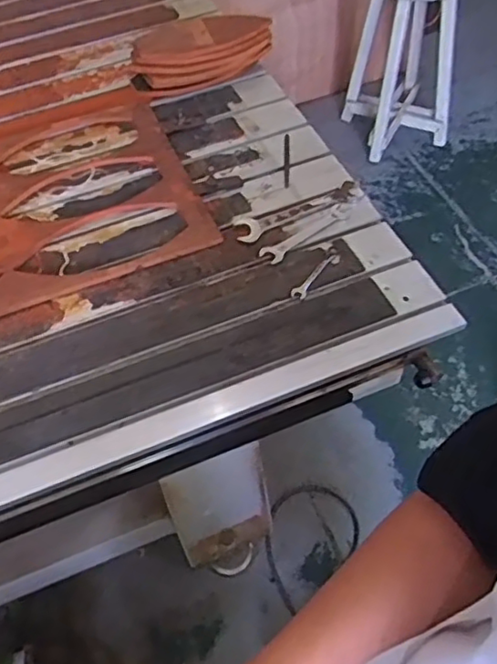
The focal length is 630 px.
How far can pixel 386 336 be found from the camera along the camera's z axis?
100.4 centimetres

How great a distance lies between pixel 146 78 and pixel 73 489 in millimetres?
899

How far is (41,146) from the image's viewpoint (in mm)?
1277

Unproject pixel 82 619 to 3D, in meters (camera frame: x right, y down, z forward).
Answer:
(-0.382, 0.661, 1.457)

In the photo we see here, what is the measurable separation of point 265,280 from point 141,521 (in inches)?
22.64

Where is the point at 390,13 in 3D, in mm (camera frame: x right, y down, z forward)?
(469, -1053, 2091)

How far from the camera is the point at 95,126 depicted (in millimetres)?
1314

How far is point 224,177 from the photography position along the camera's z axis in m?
1.20

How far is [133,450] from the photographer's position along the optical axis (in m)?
0.94

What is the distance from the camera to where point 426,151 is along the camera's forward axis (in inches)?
92.95

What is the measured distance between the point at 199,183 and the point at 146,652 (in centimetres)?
107.0

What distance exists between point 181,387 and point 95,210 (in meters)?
0.43

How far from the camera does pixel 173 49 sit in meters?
1.35

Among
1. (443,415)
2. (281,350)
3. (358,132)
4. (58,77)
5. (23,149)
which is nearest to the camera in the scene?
(281,350)

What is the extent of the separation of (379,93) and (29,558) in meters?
2.14

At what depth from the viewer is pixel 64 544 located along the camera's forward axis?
1.27 meters

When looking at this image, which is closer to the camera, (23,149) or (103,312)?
(103,312)

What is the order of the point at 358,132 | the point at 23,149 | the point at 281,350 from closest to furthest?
the point at 281,350 < the point at 23,149 < the point at 358,132

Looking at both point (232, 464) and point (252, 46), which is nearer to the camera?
point (252, 46)

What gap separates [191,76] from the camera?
4.464 feet

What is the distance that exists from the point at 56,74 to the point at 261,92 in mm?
495

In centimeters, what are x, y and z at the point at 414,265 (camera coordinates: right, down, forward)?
(27.8, -11.1, 107.4)

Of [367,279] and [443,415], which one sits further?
[443,415]
